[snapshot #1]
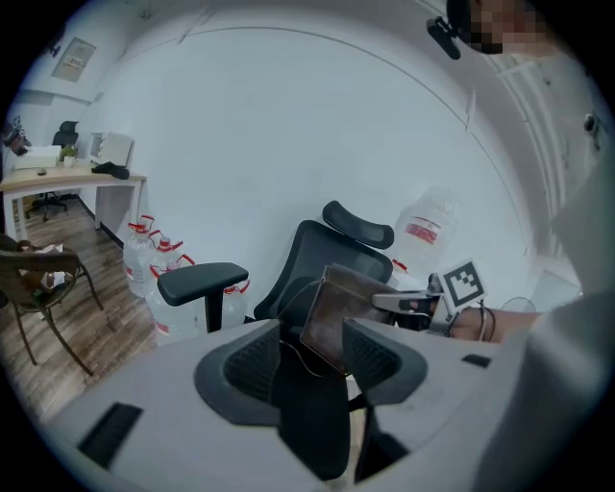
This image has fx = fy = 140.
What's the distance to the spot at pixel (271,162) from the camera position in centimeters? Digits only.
69.8
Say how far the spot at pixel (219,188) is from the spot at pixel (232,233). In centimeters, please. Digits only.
26.9
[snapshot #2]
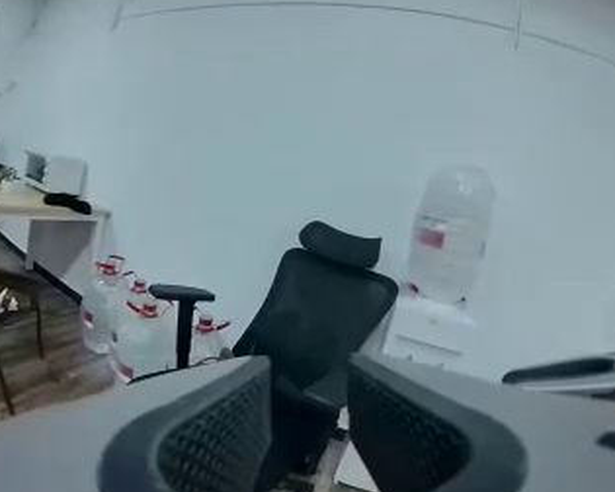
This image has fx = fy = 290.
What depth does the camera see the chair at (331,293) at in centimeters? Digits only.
118.5
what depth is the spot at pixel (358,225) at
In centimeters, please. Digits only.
129.6
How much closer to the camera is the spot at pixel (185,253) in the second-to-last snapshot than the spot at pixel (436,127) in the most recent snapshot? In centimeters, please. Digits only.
41.0
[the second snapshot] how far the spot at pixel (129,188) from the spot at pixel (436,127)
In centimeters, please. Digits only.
174.9
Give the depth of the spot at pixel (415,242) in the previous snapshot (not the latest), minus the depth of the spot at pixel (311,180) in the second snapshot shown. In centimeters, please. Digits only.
-68.4
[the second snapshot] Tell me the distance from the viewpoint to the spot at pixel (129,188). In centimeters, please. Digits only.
163.0
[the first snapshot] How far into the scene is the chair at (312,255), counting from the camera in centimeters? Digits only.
70.5
